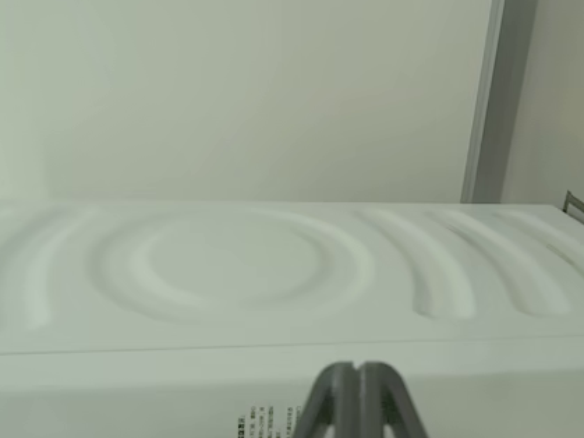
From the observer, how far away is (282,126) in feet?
3.276

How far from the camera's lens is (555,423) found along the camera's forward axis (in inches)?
18.46

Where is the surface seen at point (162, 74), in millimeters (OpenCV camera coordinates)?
(-170, -183, 973)

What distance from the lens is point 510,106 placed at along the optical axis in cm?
108.4

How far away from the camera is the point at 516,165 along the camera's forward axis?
108.8 centimetres

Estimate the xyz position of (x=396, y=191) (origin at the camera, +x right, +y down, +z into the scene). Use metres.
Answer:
(0.152, -0.038, 1.028)

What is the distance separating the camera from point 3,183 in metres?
0.965

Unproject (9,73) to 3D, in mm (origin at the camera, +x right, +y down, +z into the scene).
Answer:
(-357, -177, 941)

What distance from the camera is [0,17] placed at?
36.47 inches

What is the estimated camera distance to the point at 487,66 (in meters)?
1.007

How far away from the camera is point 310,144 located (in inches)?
39.60

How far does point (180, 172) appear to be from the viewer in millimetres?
998
